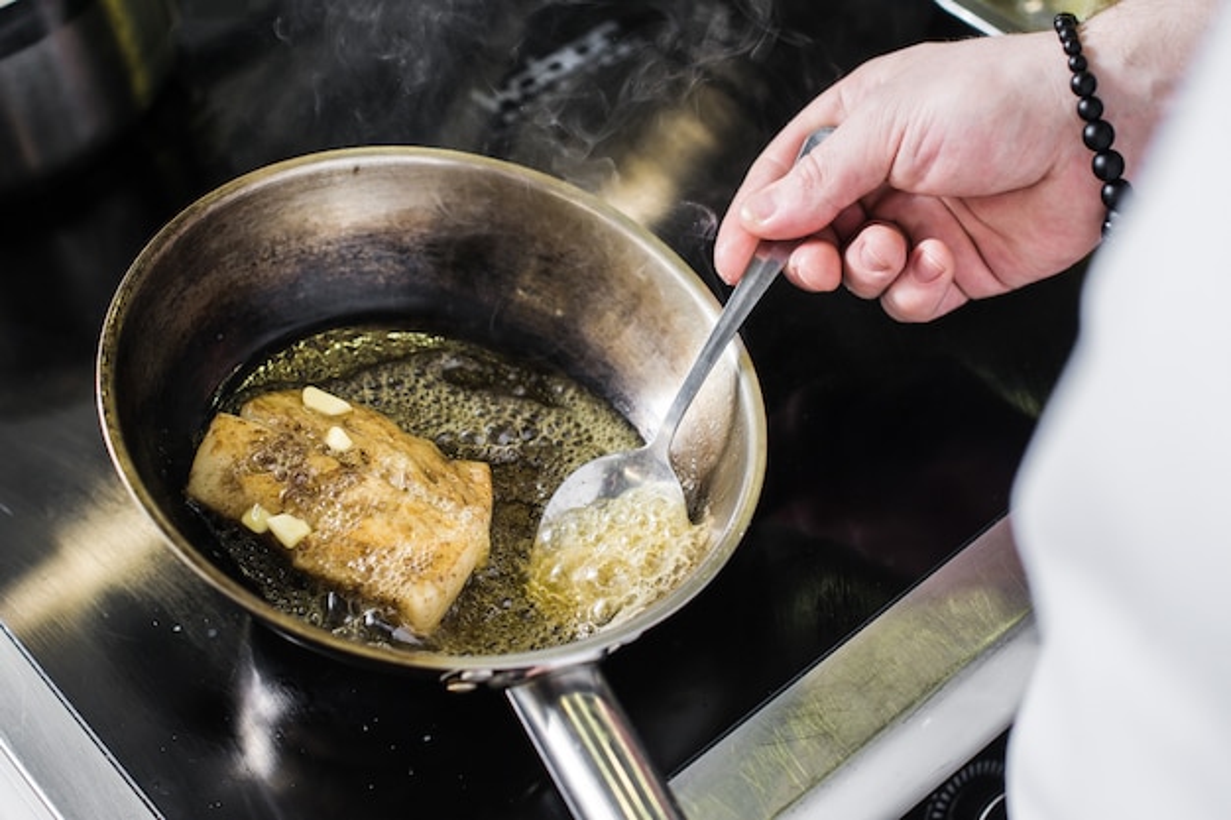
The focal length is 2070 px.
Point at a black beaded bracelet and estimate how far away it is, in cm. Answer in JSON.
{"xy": [1094, 122], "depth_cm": 70.7}
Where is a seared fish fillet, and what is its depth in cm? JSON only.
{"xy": [352, 498], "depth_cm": 67.1}
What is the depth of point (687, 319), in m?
0.716
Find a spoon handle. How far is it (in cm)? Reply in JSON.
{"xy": [730, 317], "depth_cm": 68.2}
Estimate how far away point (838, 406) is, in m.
0.770
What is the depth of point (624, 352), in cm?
74.1
